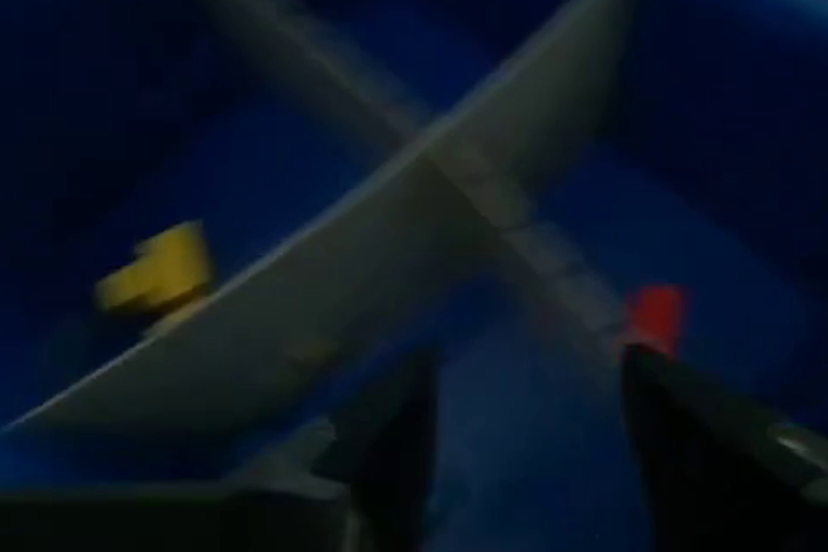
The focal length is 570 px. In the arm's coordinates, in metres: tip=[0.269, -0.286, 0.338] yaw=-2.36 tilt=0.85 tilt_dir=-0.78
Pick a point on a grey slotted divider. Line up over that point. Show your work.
Grey slotted divider: at (439, 210)
Spot straight below the gripper: (491, 510)
Error right in the picture ≈ -0.033 m
Error up in the picture ≈ 0.155 m
Picture right, in the arm's axes = (cos(yaw), sin(yaw)) = (cos(-2.36), sin(-2.36)) = (-0.710, -0.704)
Picture up, in the arm's axes = (-sin(yaw), cos(yaw)) = (0.704, -0.710)
Move = error right × picture right + error up × picture up = -0.033 × (-0.710, -0.704) + 0.155 × (0.704, -0.710) = (0.133, -0.087) m
Goal = tip + move = (0.269, -0.286) + (0.133, -0.087) = (0.402, -0.373) m
Distance to move = √(0.133² + (-0.087)²) = 0.159 m
Lined up before the move (within 0.02 m)? 0.159 ≥ 0.02, so no
